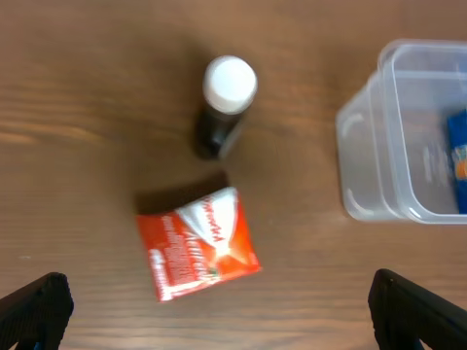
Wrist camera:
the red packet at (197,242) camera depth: 24.4 centimetres
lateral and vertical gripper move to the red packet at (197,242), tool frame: left by 1.1 centimetres, down by 8.1 centimetres
